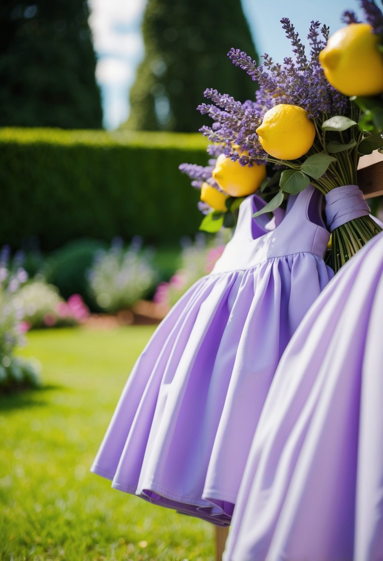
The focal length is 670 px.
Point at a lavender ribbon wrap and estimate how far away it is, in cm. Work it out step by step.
Location: (344, 205)
Opposite edges: (327, 219), (361, 192)
Apparent span = √((361 - 327)² + (219 - 192)²) = 43 px
True span ≈ 6.0 cm
Distance from the camera = focal length · true span / apparent span = 670 · 6.0 / 43 = 93.5 cm
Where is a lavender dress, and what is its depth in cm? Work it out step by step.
Location: (215, 366)
Opposite edges: (145, 498), (310, 187)
Apparent span = √((310 - 145)² + (498 - 187)²) = 352 px
True span ≈ 47.1 cm
Distance from the camera = focal length · true span / apparent span = 670 · 47.1 / 352 = 89.7 cm
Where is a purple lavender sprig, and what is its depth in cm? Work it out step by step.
Location: (200, 174)
Opposite edges: (178, 167), (216, 183)
Apparent span = √((216 - 178)² + (183 - 167)²) = 41 px
True span ≈ 7.2 cm
Distance from the camera = focal length · true span / apparent span = 670 · 7.2 / 41 = 117.7 cm
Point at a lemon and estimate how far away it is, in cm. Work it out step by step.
Location: (286, 132)
Opposite edges: (262, 122), (312, 142)
Apparent span = √((312 - 262)² + (142 - 122)²) = 54 px
True span ≈ 7.1 cm
Distance from the camera = focal length · true span / apparent span = 670 · 7.1 / 54 = 88.1 cm
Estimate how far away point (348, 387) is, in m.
0.725
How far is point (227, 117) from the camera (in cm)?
93.9
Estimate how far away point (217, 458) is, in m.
0.810
